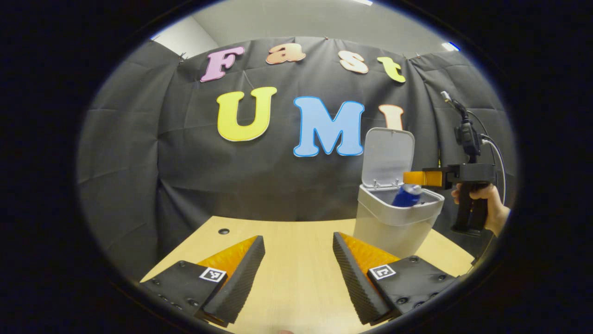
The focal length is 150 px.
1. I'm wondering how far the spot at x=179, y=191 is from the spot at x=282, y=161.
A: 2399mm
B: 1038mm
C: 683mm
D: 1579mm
C
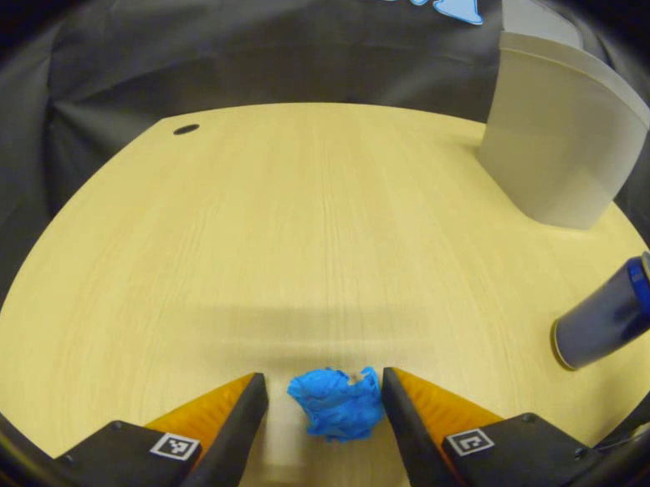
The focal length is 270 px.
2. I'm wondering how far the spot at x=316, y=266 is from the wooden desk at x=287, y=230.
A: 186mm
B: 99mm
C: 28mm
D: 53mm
D
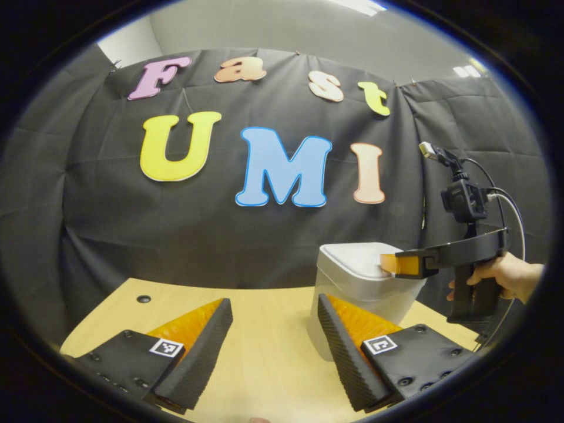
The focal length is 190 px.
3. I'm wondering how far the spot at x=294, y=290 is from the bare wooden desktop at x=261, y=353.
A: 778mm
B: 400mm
B
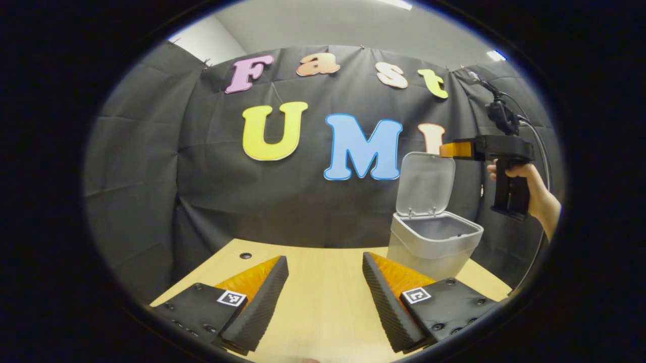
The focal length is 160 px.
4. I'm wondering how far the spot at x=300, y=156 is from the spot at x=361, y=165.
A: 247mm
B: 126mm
A
